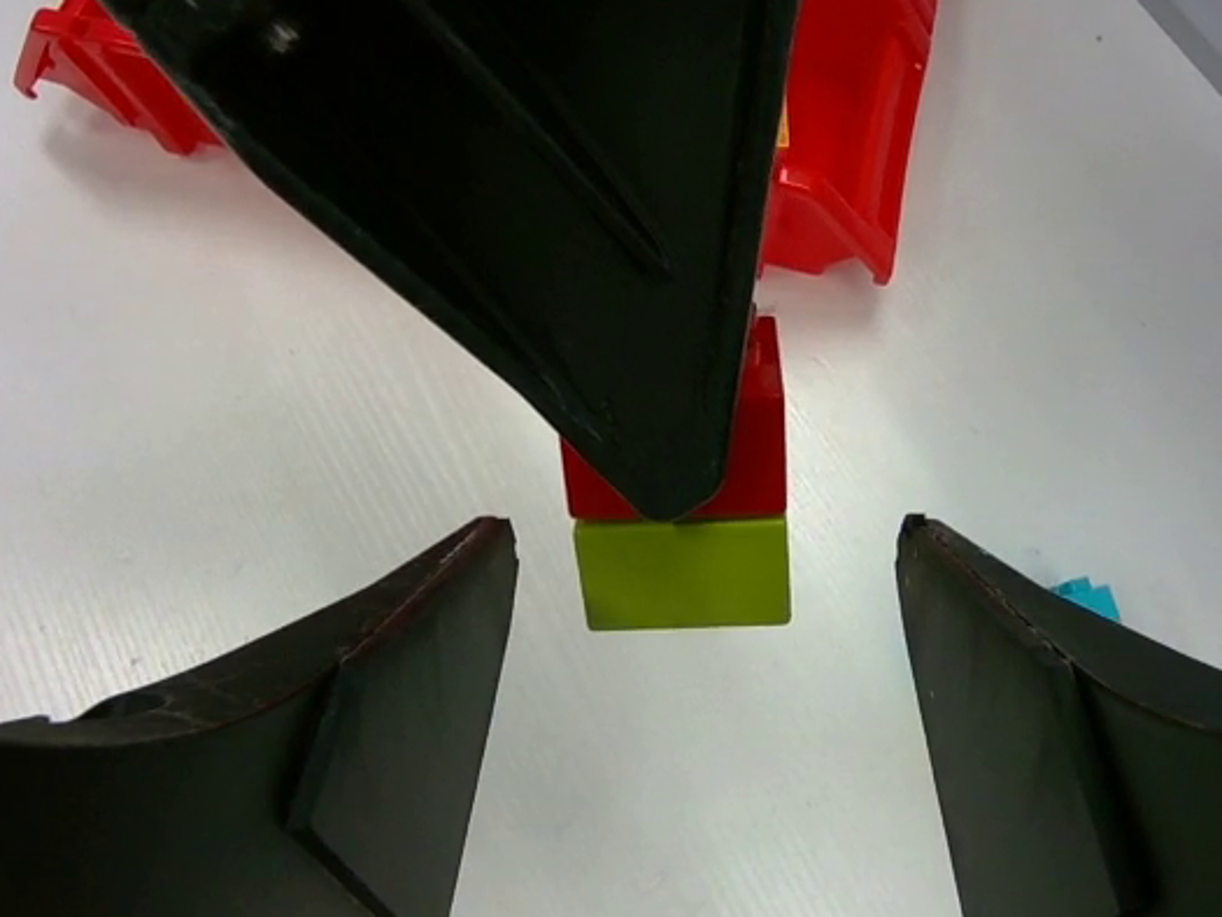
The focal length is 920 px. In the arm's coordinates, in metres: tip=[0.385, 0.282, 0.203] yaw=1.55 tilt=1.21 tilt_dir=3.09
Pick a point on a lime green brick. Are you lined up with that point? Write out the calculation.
Lime green brick: pixel (683, 571)
Going straight down, the gripper lands at: (702, 536)
Error right in the picture ≈ -0.004 m
Error up in the picture ≈ -0.008 m
Picture right, in the arm's axes = (cos(yaw), sin(yaw)) = (cos(1.55), sin(1.55)) = (0.021, 1.000)
Picture up, in the arm's axes = (-sin(yaw), cos(yaw)) = (-1.000, 0.021)
Move = error right · picture right + error up · picture up = -0.004 · (0.021, 1.000) + (-0.008) · (-1.000, 0.021) = (0.008, -0.004) m
Goal = tip + move = (0.385, 0.282) + (0.008, -0.004) = (0.393, 0.278) m
Distance to move = √(0.008² + (-0.004)²) = 0.009 m
Lined up (within 0.02 m)? 0.009 < 0.02, so yes
